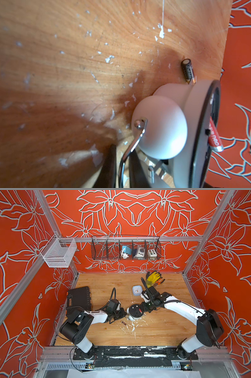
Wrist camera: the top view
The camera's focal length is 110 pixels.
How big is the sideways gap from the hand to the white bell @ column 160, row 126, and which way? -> 26 mm to the right
